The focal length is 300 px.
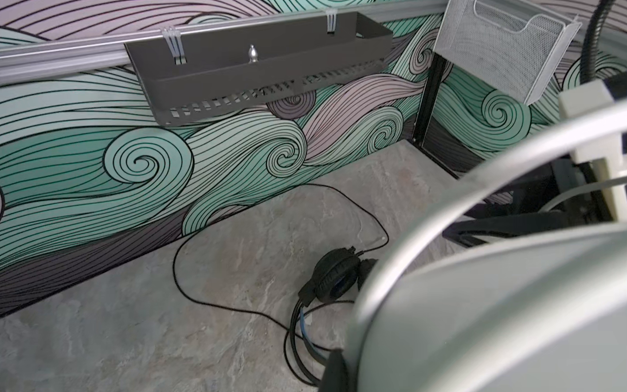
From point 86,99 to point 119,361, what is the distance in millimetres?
401

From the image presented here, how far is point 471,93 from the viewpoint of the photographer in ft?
2.562

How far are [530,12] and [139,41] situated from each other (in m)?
0.707

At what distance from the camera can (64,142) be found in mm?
524

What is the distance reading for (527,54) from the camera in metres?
0.554

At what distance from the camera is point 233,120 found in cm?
64.9

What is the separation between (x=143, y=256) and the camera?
68.5cm

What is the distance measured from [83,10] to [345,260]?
0.513 m

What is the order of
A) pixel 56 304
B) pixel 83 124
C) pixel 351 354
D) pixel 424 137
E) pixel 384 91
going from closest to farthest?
pixel 351 354 → pixel 83 124 → pixel 56 304 → pixel 384 91 → pixel 424 137

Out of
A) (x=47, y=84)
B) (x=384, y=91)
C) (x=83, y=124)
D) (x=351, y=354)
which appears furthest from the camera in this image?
(x=384, y=91)

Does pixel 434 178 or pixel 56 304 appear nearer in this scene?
pixel 56 304

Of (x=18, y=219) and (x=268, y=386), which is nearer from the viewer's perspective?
(x=268, y=386)

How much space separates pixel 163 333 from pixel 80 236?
9.39 inches

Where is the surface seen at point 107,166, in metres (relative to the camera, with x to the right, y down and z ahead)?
(-0.358, -0.049, 0.579)

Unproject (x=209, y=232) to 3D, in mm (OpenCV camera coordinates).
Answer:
(-234, 79, 724)

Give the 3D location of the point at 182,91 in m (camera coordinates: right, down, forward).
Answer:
(-0.161, -0.123, 0.399)

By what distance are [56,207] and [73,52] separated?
27.4 cm

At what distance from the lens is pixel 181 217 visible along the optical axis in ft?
2.361

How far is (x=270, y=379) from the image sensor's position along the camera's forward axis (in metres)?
0.518

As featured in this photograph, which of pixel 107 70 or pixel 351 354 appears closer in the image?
pixel 351 354

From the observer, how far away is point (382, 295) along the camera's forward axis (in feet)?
0.247

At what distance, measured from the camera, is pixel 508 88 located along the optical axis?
60.7 centimetres

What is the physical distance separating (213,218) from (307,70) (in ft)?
1.439
